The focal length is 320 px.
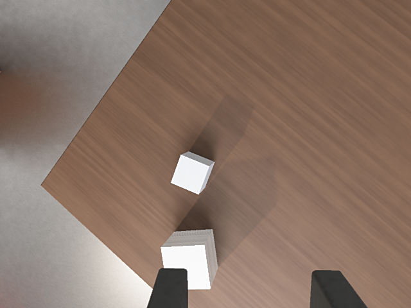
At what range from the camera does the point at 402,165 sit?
378 mm

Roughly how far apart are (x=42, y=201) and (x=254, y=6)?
4.779 feet

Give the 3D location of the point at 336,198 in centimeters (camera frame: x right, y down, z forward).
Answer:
(16.4, 5.6, 39.7)

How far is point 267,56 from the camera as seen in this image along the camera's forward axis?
1.293 ft

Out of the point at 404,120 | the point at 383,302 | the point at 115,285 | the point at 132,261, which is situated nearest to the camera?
the point at 404,120

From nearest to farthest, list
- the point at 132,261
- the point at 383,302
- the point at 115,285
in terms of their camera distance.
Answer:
the point at 383,302
the point at 132,261
the point at 115,285

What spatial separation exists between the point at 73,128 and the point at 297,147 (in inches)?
49.53

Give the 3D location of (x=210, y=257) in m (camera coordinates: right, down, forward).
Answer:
(0.006, 0.131, 0.403)

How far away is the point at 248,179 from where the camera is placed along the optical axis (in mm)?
417

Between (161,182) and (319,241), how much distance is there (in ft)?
0.729

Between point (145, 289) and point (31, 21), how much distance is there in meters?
1.307

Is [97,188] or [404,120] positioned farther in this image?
[97,188]

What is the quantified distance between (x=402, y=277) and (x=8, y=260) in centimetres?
175.8

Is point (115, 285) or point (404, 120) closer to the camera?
point (404, 120)

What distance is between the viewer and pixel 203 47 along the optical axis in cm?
40.8

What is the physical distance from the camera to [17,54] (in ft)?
4.747

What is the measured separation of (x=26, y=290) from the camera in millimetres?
1592

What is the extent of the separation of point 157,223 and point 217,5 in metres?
0.302

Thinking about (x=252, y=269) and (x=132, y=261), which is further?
(x=132, y=261)

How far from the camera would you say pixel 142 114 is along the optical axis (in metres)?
0.436

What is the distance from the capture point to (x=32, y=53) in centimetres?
143.0

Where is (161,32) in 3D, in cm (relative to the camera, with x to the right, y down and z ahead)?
(-5.8, -16.0, 41.7)

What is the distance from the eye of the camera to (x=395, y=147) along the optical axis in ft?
1.236
